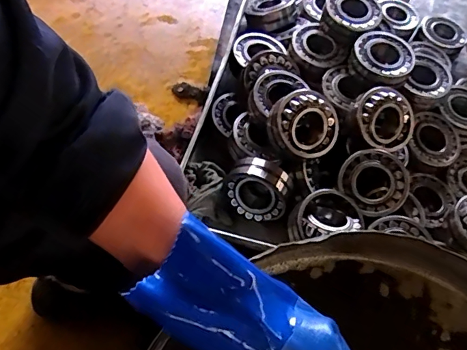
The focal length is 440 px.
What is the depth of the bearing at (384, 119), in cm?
74.2
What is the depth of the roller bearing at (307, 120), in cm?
71.9
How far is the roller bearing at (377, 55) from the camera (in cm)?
78.6
